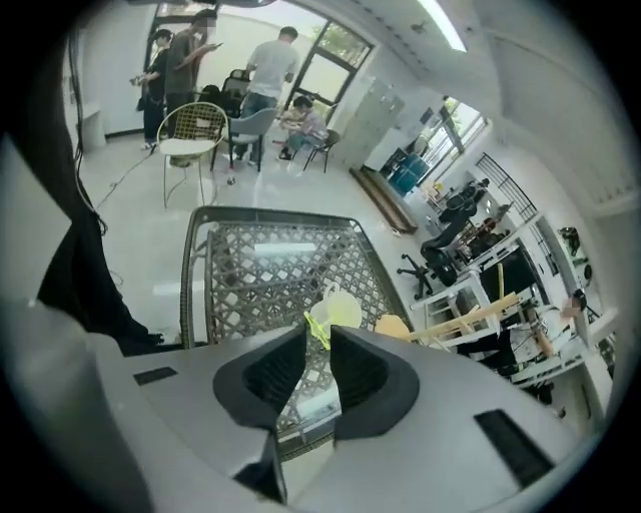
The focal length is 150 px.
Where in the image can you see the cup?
(343, 311)

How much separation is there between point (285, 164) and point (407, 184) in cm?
293.7

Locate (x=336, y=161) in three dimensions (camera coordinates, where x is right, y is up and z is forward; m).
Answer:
(0.297, 1.808, 2.707)

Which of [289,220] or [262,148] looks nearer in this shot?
[289,220]

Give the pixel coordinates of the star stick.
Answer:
[314, 330]

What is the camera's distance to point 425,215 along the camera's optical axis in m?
3.043

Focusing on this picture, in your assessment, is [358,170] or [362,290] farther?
[358,170]

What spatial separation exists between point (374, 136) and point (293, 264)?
127.01 inches

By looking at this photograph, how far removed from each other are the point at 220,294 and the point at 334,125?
331.6 centimetres

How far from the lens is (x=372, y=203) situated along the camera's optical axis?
2.478m

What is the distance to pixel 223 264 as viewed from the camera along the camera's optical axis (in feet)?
1.039

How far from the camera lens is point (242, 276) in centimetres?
32.5

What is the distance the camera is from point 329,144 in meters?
1.902

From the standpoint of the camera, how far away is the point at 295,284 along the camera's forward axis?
38.5 cm

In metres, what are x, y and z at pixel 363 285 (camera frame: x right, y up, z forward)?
(0.138, -0.104, 0.479)

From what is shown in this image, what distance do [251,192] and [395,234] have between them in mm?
2053

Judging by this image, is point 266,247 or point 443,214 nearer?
point 266,247

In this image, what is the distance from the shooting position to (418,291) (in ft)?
5.552

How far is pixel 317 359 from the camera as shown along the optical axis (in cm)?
30.2
